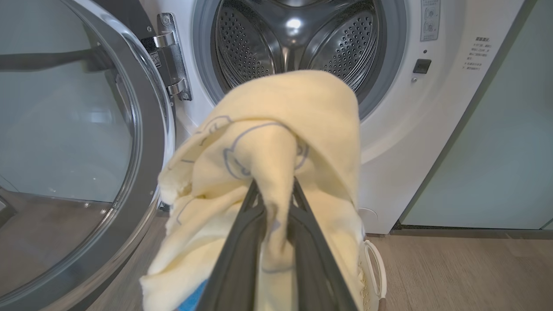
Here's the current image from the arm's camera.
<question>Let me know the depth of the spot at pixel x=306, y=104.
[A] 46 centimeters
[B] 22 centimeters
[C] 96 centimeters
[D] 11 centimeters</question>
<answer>[D] 11 centimeters</answer>
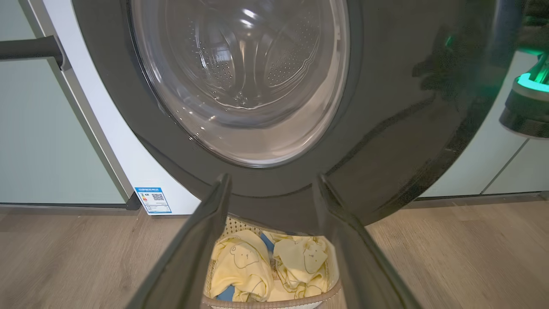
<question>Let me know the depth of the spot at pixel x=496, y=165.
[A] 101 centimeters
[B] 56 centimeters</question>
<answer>[B] 56 centimeters</answer>
